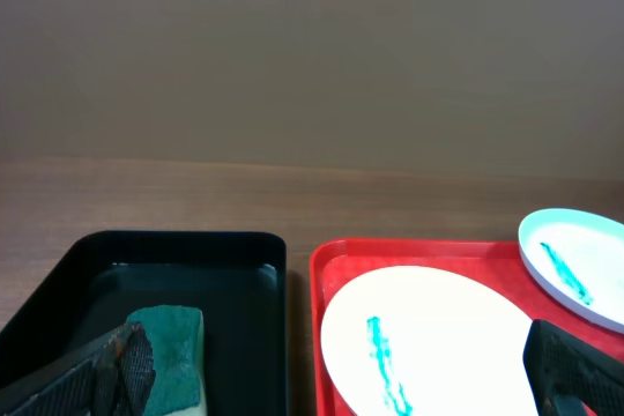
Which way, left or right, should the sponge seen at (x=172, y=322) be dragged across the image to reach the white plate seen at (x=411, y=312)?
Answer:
Right.
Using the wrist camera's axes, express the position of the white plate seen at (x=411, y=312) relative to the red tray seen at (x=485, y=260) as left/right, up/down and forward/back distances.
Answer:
Left: 10.1 cm, down: 3.5 cm and back: 8.7 cm.
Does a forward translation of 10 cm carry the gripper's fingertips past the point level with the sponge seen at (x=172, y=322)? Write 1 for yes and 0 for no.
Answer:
0
